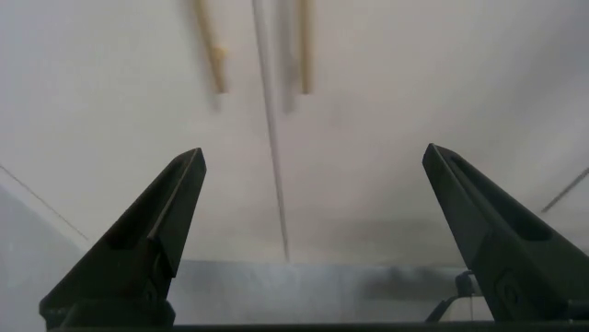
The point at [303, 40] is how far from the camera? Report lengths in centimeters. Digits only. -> 26.4
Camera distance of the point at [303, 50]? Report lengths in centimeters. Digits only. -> 27.1
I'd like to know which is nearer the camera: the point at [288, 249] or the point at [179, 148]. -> point at [179, 148]
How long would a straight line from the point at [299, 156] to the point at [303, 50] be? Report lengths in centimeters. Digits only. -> 14.9
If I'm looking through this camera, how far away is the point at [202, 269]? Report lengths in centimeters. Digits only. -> 78.5
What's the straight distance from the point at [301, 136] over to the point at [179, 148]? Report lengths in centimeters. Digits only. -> 15.8
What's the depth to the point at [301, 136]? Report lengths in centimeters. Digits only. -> 36.2
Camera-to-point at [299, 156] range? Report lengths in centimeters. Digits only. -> 38.9
